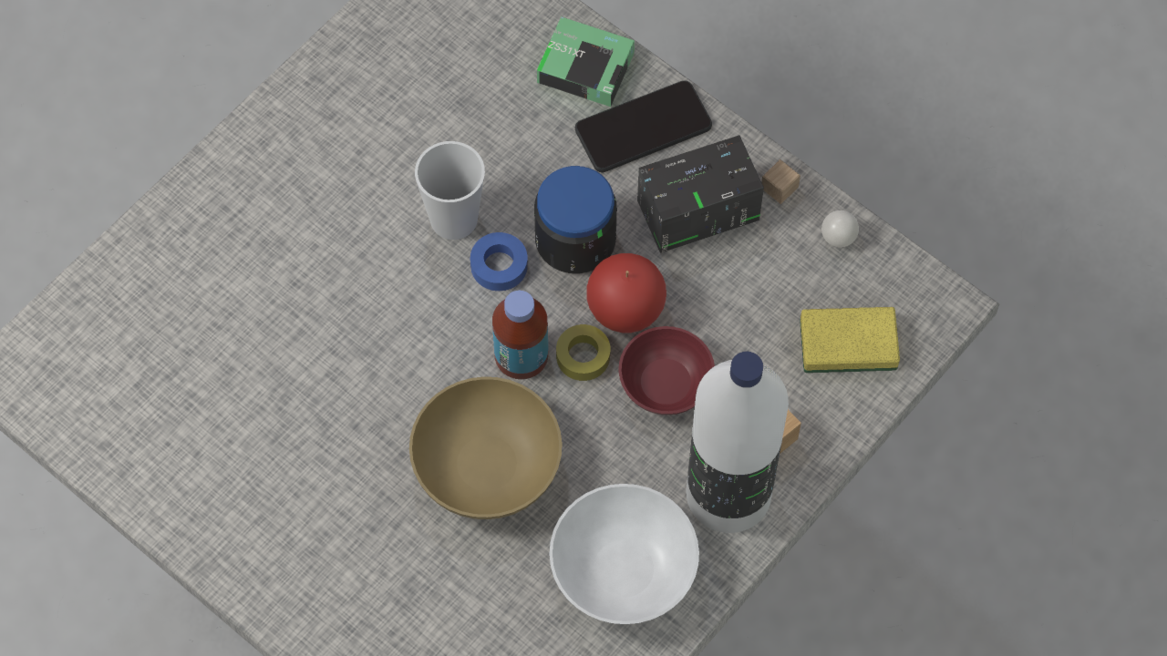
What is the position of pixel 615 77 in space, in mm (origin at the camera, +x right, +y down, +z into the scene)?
(36, -275, 2840)

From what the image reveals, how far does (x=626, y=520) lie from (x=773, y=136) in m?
1.06

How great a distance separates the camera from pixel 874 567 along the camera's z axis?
10.766 ft

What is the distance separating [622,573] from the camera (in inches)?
102.90

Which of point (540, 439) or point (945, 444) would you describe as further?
point (945, 444)

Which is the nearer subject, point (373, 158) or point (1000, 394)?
point (373, 158)

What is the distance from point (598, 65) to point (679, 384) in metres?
0.39

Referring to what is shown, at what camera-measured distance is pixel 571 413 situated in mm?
2695

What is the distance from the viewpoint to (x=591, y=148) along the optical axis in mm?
2824

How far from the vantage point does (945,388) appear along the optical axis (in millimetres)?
3390

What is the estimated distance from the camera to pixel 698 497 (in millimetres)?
2592

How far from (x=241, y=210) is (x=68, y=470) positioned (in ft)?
1.13

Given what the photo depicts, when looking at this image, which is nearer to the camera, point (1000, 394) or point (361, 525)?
point (361, 525)

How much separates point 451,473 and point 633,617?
0.812ft

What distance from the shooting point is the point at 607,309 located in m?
2.68

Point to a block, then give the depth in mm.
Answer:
[780, 181], 2782 mm

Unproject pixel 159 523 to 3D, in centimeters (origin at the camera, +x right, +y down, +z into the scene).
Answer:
(-43.4, 20.0, 264.0)

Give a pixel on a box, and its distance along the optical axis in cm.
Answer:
(585, 61), 284.9 cm

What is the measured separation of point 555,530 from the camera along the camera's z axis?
258.6 centimetres
